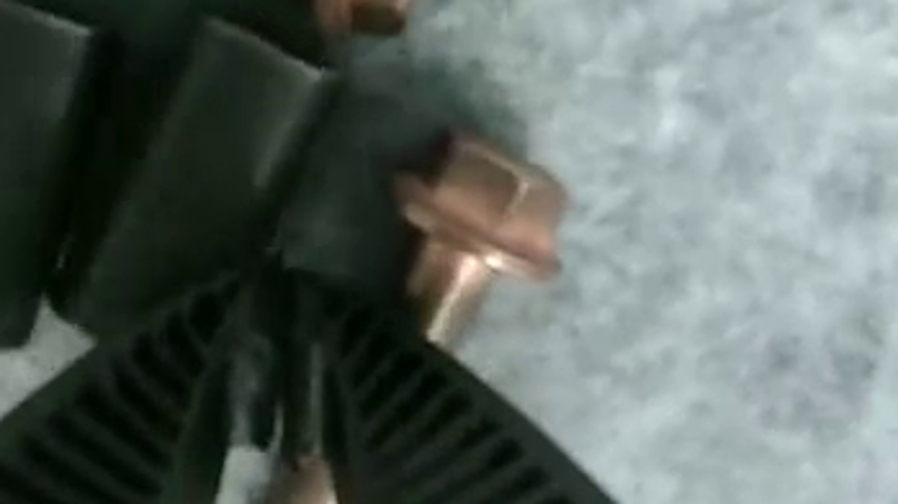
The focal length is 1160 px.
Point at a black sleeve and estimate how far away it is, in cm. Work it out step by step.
Pixel: (196, 173)
Opposite edges: (134, 154), (269, 238)
Size in the image = √((269 − 134)² + (238 − 154)²) = 159 px
Real size ≈ 1.6 cm
Distance = focal length × real size ÷ size in the image = 1160 × 1.6 ÷ 159 = 11.7 cm
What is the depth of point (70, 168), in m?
0.12
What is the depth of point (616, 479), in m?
0.13
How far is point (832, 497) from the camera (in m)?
0.13
